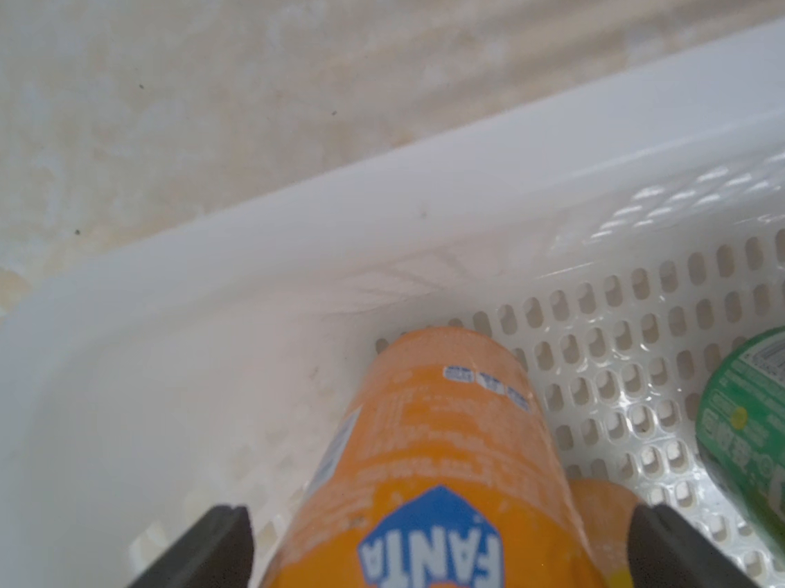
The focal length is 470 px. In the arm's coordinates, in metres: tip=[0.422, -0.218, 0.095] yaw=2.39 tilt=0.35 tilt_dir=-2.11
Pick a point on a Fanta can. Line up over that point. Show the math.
Fanta can: pixel (435, 448)
Where the gripper would land: (439, 366)
Offset right in the picture: about 0.002 m
Offset up in the picture: about 0.018 m, ignoring height (the point only appears below the landing spot because of the viewpoint)
Picture right, in the arm's axes = (cos(yaw), sin(yaw)) = (cos(2.39), sin(2.39)) = (-0.731, 0.683)
Picture up, in the arm's axes = (-sin(yaw), cos(yaw)) = (-0.683, -0.731)
Move = offset right * picture right + offset up * picture up = 0.002 * (-0.731, 0.683) + 0.018 * (-0.683, -0.731) = (-0.014, -0.012) m
Target = tip + move = (0.422, -0.218) + (-0.014, -0.012) = (0.408, -0.230) m
Length of the move = sqrt((-0.014)^2 + (-0.012)^2) = 0.018 m
Lined up before moving (within 0.02 m)? 0.018 < 0.02, so yes
